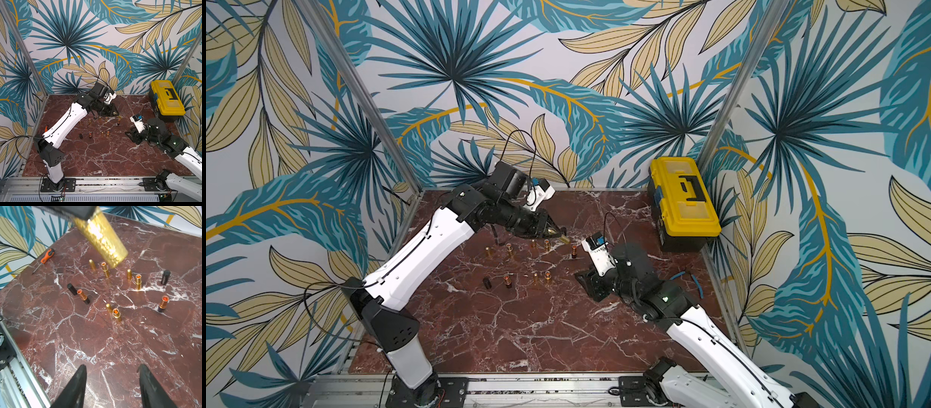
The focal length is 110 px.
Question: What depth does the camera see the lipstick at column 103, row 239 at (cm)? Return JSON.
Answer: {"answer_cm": 8.1}

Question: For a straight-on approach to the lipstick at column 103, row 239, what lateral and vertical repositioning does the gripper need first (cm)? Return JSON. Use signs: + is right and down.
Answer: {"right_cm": -0.7, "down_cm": -9.1}

